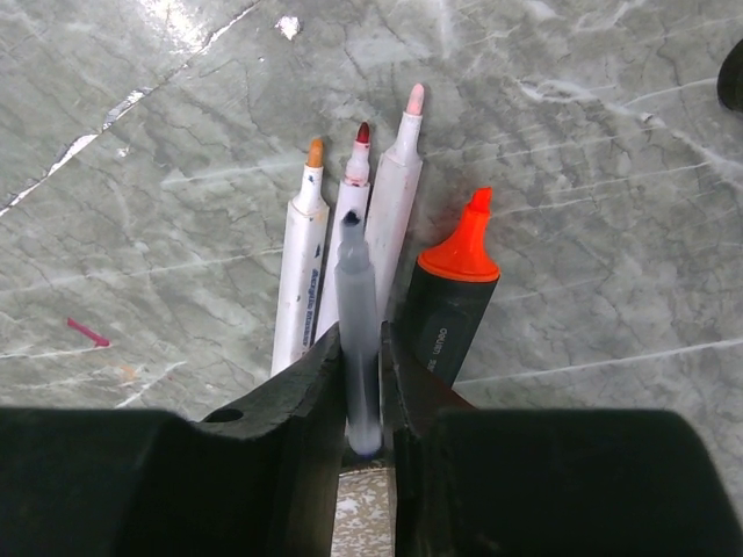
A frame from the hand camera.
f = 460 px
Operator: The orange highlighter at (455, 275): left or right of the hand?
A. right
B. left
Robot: A. right
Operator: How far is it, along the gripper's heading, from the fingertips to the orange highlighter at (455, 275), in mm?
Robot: 9 mm
